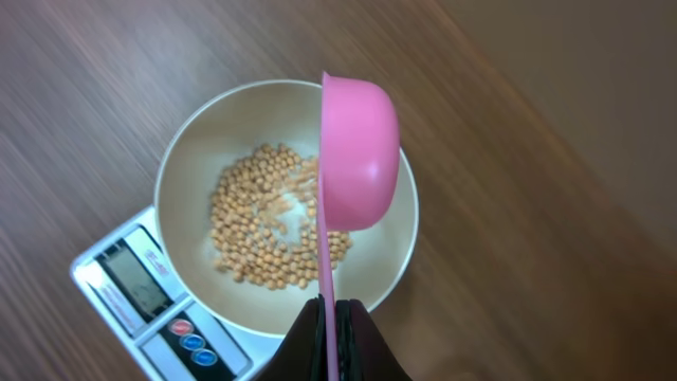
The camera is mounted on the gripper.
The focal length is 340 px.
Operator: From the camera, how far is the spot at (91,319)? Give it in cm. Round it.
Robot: 26 centimeters
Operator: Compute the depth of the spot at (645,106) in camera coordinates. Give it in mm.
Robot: 376 millimeters
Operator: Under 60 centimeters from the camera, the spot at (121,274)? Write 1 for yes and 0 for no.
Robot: 1
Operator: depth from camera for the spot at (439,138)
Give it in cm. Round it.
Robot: 38 centimeters
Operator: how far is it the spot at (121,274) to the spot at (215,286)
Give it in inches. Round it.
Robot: 4 inches
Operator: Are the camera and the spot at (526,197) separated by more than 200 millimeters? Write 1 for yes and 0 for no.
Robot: 1
